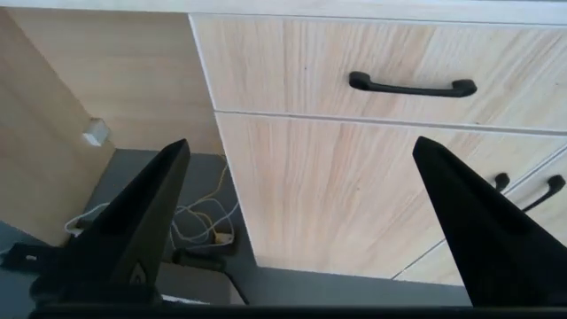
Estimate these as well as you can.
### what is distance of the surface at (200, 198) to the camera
118.4 centimeters

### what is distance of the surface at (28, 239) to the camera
111.0 centimeters

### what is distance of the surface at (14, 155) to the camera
91.1 centimeters

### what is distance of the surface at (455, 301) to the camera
96.3 centimeters

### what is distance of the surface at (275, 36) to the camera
27.7 centimeters

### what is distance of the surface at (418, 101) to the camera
34.5 centimeters

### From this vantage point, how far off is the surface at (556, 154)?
44.5 centimeters

